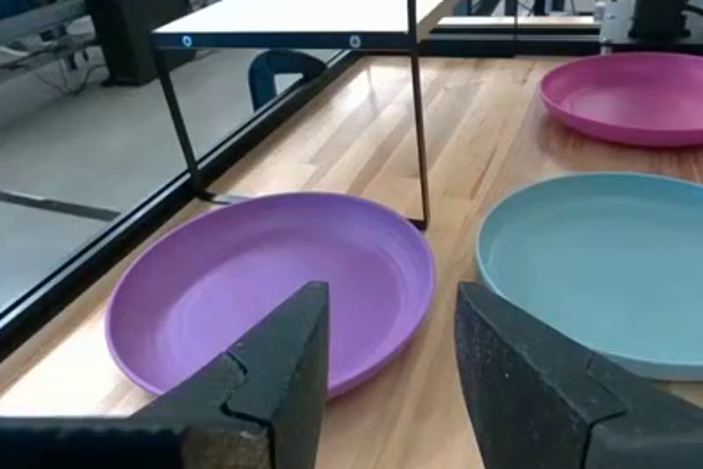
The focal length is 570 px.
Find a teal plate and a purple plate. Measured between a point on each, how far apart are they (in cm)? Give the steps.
Teal plate: pixel (649, 265), depth ~ 34.9 cm
Purple plate: pixel (201, 286), depth ~ 37.8 cm
Gap in the image plane ~ 28.4 cm
Depth gap = 37.8 - 34.9 = 2.9 cm
Straight-line distance = sqrt(gap in the image plane**2 + depth gap**2) = sqrt(28.4**2 + 2.9**2) = 28.5 cm
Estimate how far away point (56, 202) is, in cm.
234.8
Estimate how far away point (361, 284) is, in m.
0.363
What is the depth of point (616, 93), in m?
0.582
